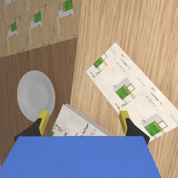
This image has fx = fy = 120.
Of the box at [134, 93] and pixel [169, 160], the more remote from the camera is pixel [169, 160].
Of pixel [122, 11] and pixel [34, 78], the one farther from the camera is pixel [34, 78].
The distance between the camera and the plate at [35, 94] comes out to 42.1 cm.
A straight line from the plate at [35, 94] to the box at [134, 93] would be 33.5 cm long.
Checking pixel [17, 43] against pixel [136, 101], the farther from the camera turns out to be pixel [17, 43].
